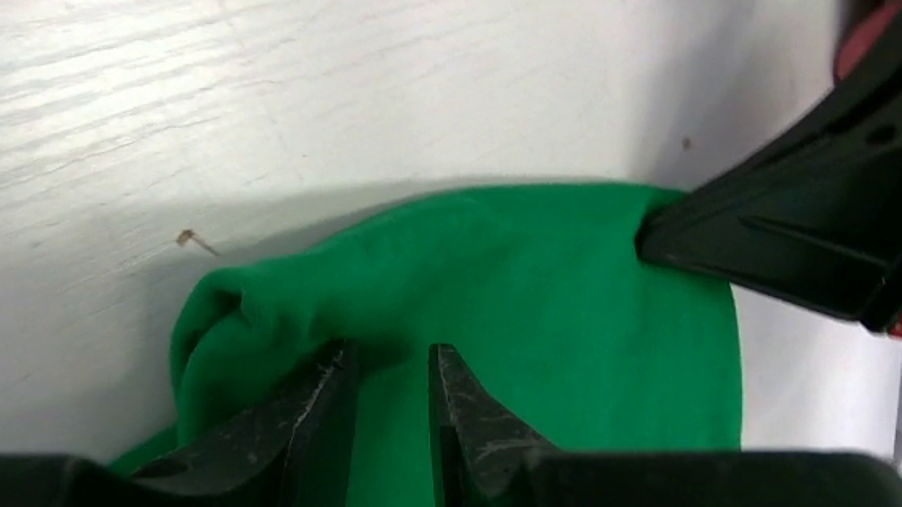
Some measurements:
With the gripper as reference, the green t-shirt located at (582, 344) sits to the right.
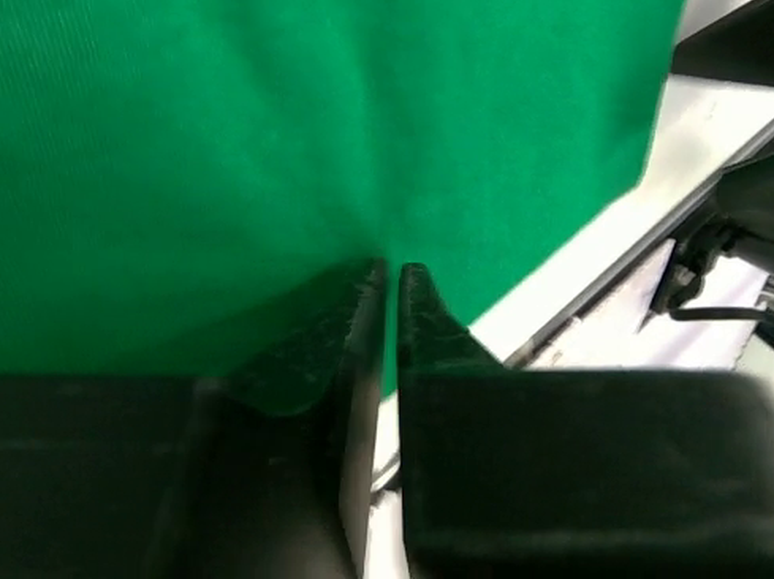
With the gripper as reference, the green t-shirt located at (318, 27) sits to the left.
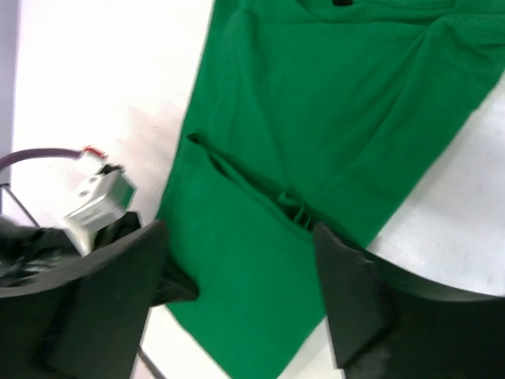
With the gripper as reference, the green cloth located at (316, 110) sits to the right.
